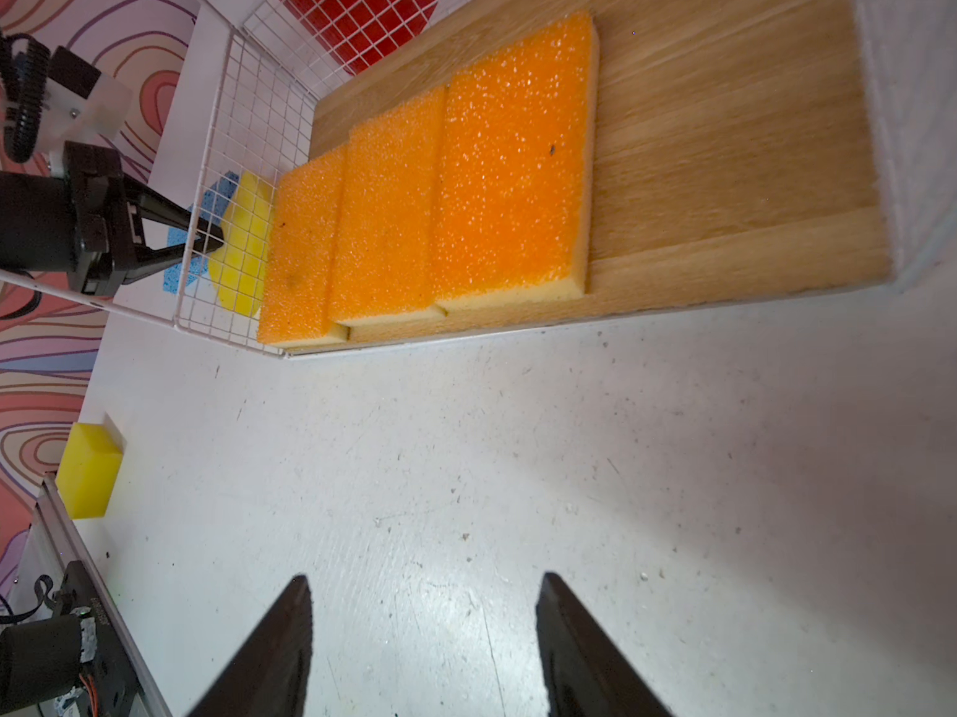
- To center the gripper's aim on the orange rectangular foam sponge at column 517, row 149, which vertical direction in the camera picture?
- up
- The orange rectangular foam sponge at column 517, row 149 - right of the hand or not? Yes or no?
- yes
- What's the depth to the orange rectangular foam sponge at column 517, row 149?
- about 181 mm
